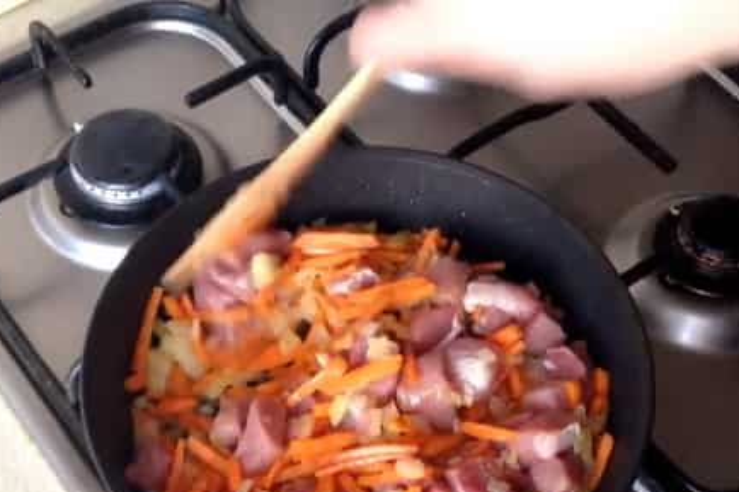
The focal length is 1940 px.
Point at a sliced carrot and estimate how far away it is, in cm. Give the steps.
Pixel: (143, 341)
Opposite edges: (131, 390), (157, 286)
Size in the image = sqrt((157 - 131)^2 + (390 - 286)^2) = 107 px
True size ≈ 5.1 cm
Depth = focal length * true size / size in the image = 1940 * 5.1 / 107 = 92.5 cm
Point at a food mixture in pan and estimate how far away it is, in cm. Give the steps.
Pixel: (365, 421)
Opposite edges: (130, 390), (610, 451)
Size in the image = sqrt((610 - 130)^2 + (451 - 390)^2) = 484 px
True size ≈ 22.8 cm
Depth = focal length * true size / size in the image = 1940 * 22.8 / 484 = 91.4 cm
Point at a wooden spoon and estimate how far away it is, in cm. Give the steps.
Pixel: (273, 183)
Opposite edges: (169, 288), (378, 70)
Size in the image = sqrt((378 - 169)^2 + (288 - 70)^2) = 302 px
True size ≈ 14.7 cm
Depth = focal length * true size / size in the image = 1940 * 14.7 / 302 = 94.4 cm
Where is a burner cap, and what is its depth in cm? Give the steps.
Pixel: (128, 169)
Opposite edges: (57, 188), (196, 148)
Size in the image = sqrt((196 - 57)^2 + (188 - 148)^2) = 145 px
True size ≈ 7.5 cm
Depth = focal length * true size / size in the image = 1940 * 7.5 / 145 = 100.3 cm
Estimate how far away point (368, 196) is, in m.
0.978
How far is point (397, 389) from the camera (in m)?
0.919
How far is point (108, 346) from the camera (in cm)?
90.5
